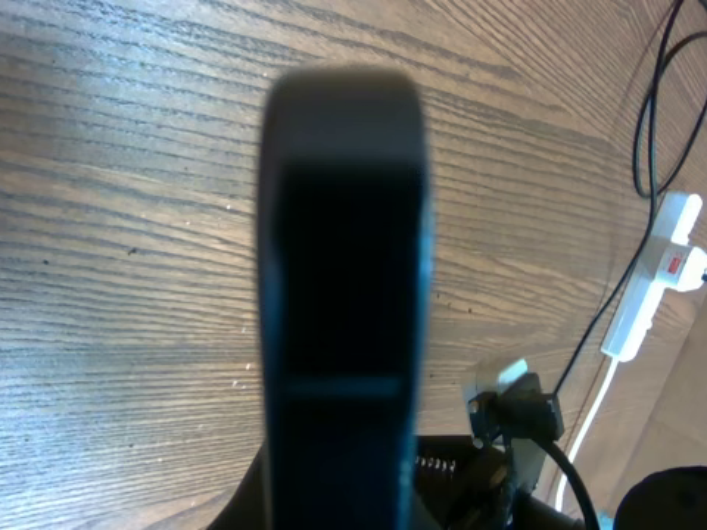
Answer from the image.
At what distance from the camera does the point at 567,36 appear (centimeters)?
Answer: 33.2 cm
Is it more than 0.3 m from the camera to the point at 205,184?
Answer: No
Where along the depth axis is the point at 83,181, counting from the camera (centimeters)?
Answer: 17.1 cm
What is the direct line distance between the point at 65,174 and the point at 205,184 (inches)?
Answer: 2.1 in
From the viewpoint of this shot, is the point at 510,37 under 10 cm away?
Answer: No
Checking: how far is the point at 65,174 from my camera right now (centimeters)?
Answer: 16.7 cm
